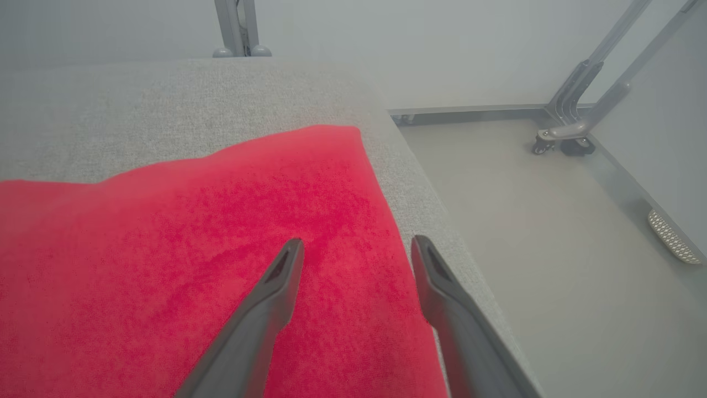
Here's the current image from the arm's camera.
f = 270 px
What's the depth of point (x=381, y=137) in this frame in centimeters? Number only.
24.4
